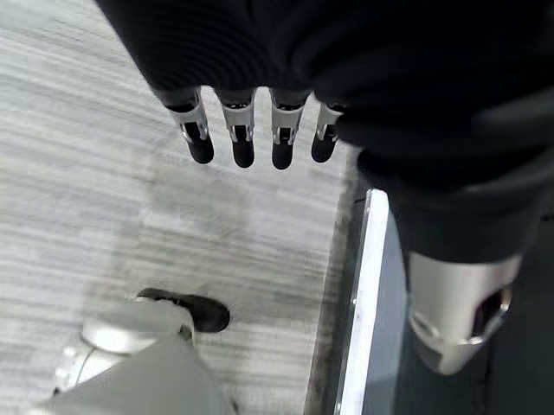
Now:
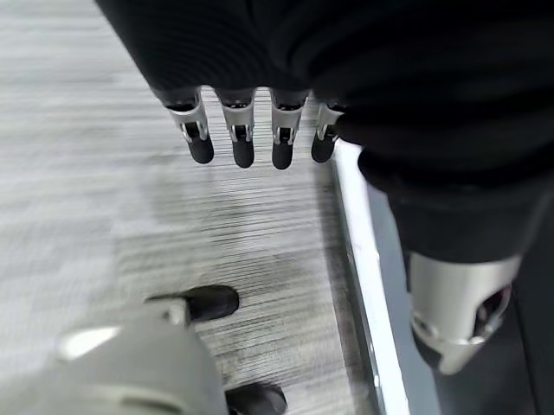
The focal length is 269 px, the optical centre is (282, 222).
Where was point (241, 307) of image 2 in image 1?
[229, 328]
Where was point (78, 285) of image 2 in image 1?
[92, 257]
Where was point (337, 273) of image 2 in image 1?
[326, 329]
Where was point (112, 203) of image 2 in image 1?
[152, 194]
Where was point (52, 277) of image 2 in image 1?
[72, 241]
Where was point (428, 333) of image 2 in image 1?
on the gripper
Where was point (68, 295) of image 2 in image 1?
[80, 263]
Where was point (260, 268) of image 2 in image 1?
[259, 299]
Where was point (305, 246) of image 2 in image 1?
[306, 293]
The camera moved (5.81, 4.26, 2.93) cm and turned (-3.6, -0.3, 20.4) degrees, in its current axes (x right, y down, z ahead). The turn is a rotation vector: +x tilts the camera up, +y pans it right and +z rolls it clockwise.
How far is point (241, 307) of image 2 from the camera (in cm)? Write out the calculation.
Match in image 1: (229, 328)
Lens distortion: small
Without the rotation = (229, 328) rotated by (3.6, 0.3, -20.4) degrees = (268, 320)
Shift in x = 268 − 241 = 27 px
Pixels from centre = 268 − 282 = -14 px
Depth = (focal length × move right − pixels from centre × move ahead) ÷ shift = (269 × 5.81 − (-14) × 2.93) ÷ 27 = (1562.89 − (-41.02)) ÷ 27 = 1603.91 ÷ 27 = 59.4 cm
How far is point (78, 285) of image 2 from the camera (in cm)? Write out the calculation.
Match in image 1: (92, 257)
Lens distortion: small
Without the rotation = (92, 257) rotated by (3.6, 0.3, -20.4) degrees = (117, 303)
Shift in x = 117 − 78 = 39 px
Pixels from centre = 117 − 282 = -165 px
Depth = (focal length × move right − pixels from centre × move ahead) ÷ shift = (269 × 5.81 − (-165) × 2.93) ÷ 39 = (1562.89 − (-483.45)) ÷ 39 = 2046.34 ÷ 39 = 52.5 cm
